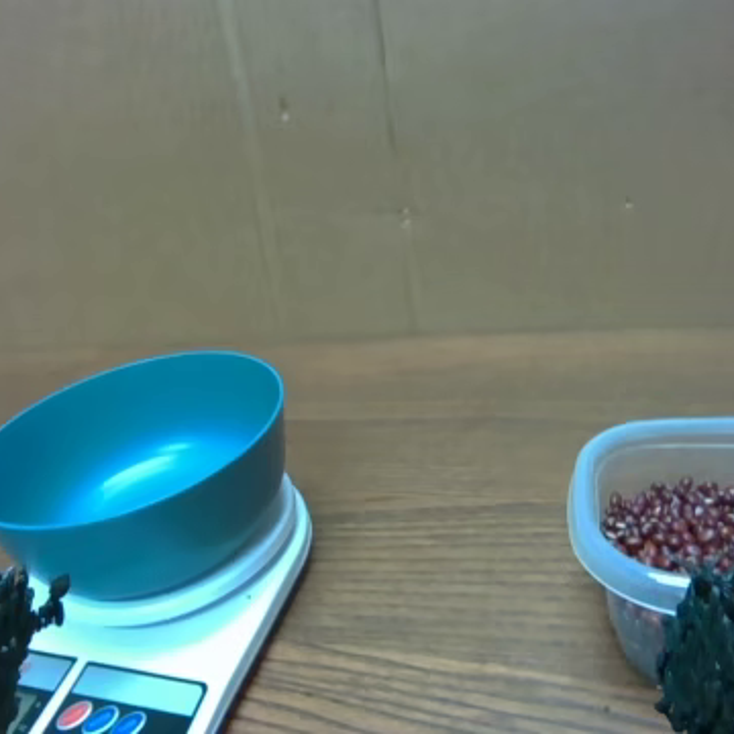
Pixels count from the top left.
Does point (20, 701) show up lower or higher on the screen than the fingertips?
lower

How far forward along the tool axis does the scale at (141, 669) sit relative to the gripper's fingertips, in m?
about 0.145m

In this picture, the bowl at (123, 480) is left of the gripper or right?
left

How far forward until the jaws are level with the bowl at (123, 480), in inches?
about 10.7in

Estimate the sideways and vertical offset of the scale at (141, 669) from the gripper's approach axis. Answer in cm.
left 10.1cm; down 18.4cm

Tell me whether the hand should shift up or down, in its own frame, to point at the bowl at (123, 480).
down

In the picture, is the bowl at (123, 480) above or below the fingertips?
above

